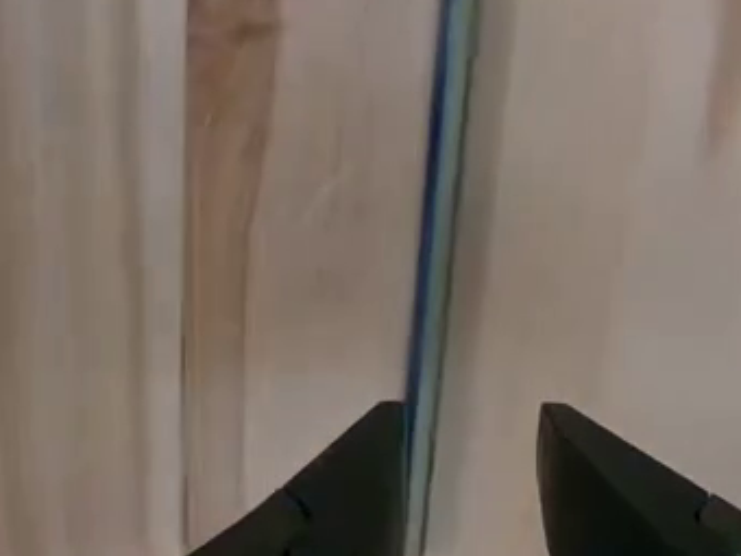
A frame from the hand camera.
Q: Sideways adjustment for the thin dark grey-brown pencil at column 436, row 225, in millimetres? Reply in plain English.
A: Seen from the wrist camera, the thin dark grey-brown pencil at column 436, row 225 is offset from the fingertips by 7mm to the left.
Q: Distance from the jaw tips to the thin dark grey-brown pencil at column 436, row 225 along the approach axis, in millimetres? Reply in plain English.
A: The forward offset of the thin dark grey-brown pencil at column 436, row 225 from the gripper's fingertips along the tool axis is 46mm.
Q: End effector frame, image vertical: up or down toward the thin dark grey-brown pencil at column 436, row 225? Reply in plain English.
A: Seen from the hand camera, aiming at the thin dark grey-brown pencil at column 436, row 225 calls for a shift up.
